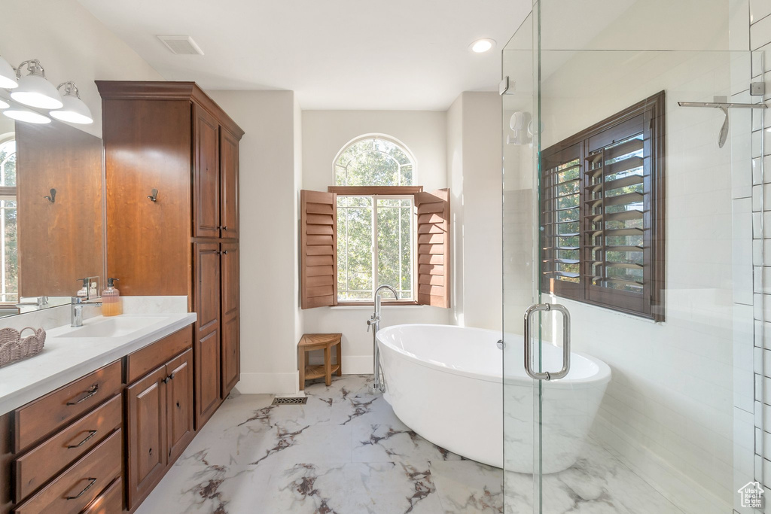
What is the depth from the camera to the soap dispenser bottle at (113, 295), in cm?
196.3
